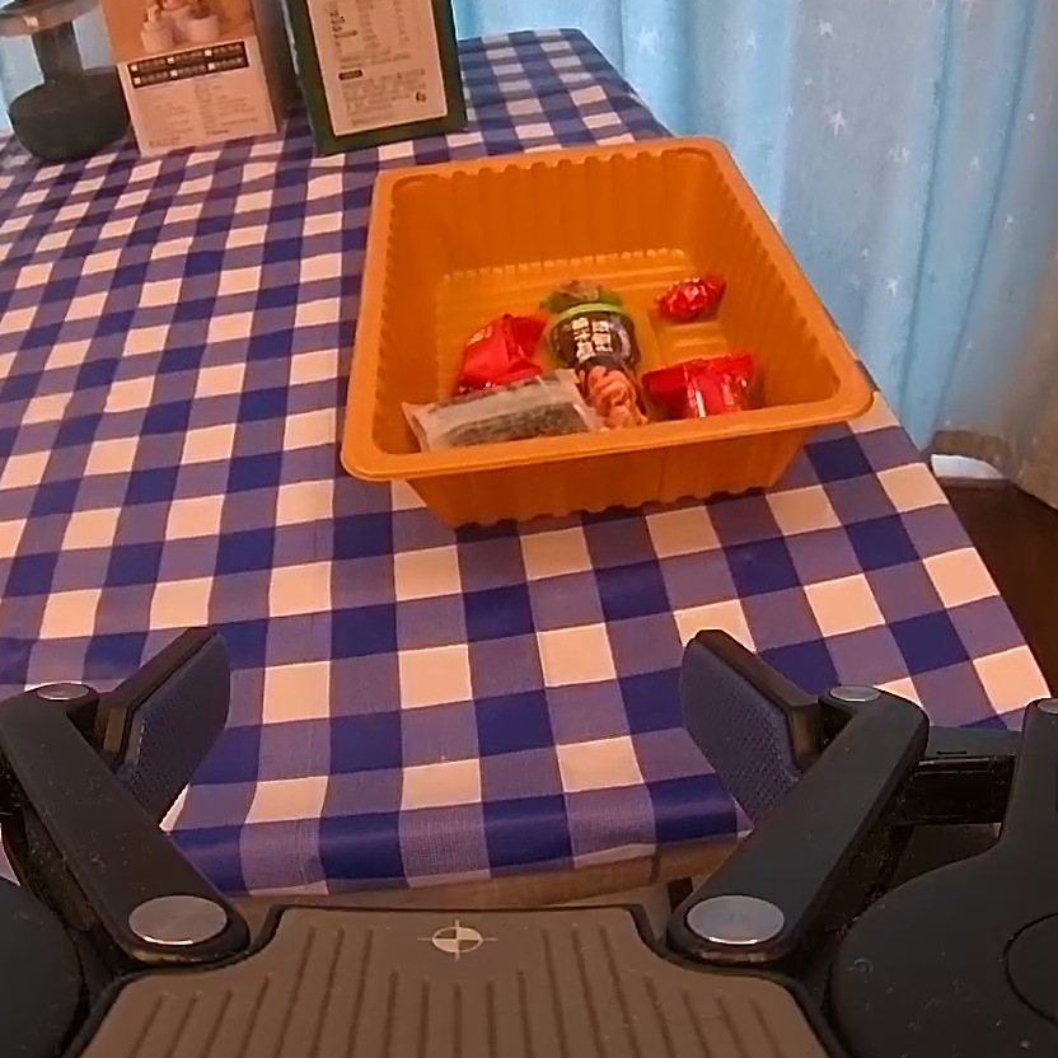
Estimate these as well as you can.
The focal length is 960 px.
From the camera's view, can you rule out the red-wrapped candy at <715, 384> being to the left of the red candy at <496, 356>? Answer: yes
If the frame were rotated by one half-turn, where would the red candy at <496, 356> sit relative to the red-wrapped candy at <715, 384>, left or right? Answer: right
